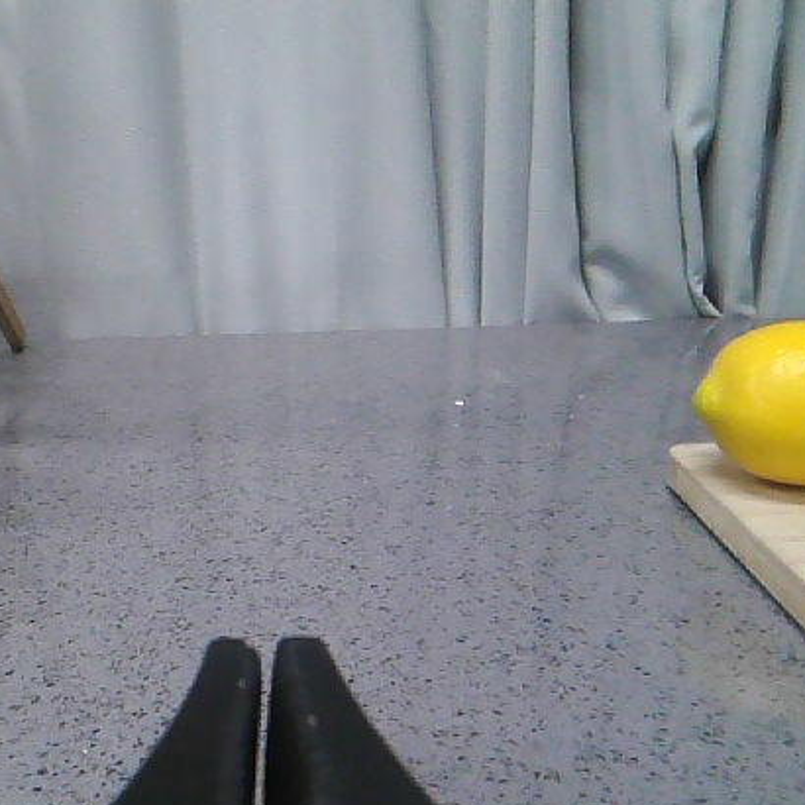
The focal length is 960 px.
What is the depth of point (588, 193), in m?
0.739
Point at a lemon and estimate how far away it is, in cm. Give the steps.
Location: (798, 397)
Edges: (794, 321), (794, 483)
Span in the image = 483 - 321 = 162 px
Real span: about 6.3 cm
Distance = focal length * real span / span in the image = 960 * 6.3 / 162 = 37.3 cm
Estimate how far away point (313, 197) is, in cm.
74.7
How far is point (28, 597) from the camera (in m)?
0.368
